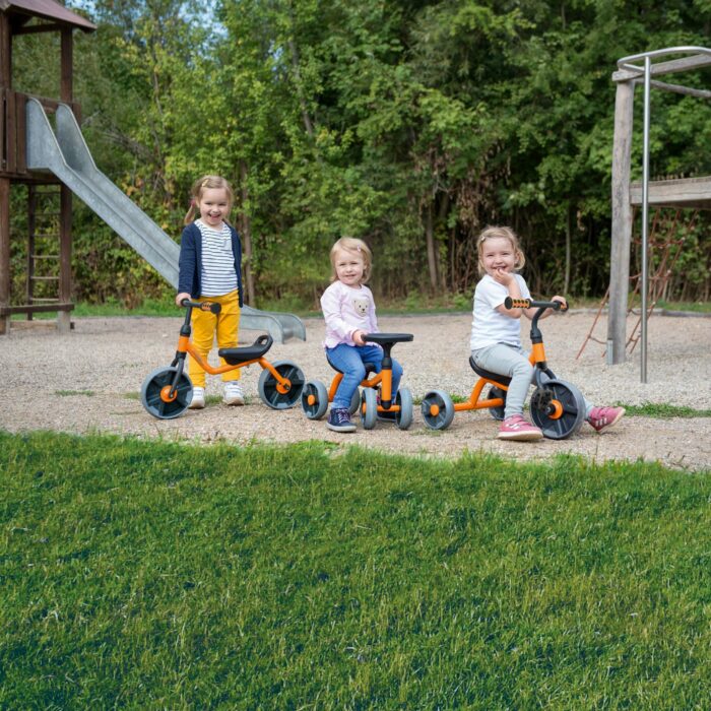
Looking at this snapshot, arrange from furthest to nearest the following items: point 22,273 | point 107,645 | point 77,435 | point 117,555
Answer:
1. point 22,273
2. point 77,435
3. point 117,555
4. point 107,645

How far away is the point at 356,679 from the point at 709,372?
6.87m

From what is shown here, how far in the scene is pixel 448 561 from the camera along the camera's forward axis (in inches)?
141

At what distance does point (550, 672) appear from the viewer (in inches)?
111

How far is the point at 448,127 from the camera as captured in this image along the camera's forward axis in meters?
16.9

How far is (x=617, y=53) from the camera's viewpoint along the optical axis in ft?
56.7

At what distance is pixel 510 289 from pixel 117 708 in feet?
12.6

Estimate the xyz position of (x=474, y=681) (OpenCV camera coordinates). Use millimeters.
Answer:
(323, 882, 2773)

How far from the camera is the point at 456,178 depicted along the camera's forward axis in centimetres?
1836

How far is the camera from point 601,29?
17.2m

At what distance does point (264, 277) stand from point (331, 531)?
15.6 m

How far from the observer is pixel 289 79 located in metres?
18.4

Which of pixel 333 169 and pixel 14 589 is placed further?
pixel 333 169

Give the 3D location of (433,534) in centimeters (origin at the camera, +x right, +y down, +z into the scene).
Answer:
(29, 67, 381)

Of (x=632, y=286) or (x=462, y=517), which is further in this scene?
(x=632, y=286)

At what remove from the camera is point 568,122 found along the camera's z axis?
700 inches

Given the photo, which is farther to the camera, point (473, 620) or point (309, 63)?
point (309, 63)

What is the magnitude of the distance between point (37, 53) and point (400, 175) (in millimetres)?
7836

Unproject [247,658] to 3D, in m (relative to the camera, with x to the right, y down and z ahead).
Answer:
(-0.30, 0.85, 2.88)

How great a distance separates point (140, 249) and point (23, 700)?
10.1 m

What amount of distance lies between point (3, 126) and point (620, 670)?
12.4 metres

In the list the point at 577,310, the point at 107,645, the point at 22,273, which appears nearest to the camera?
the point at 107,645

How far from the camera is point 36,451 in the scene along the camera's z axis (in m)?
4.92
